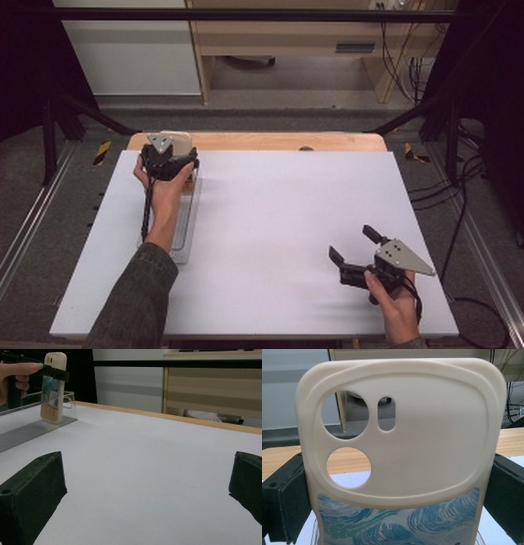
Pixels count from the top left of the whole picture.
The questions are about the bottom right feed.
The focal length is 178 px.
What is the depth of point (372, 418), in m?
0.069
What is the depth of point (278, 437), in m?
1.356
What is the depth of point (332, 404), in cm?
127.2
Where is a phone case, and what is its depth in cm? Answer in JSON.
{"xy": [403, 450], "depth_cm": 7.4}
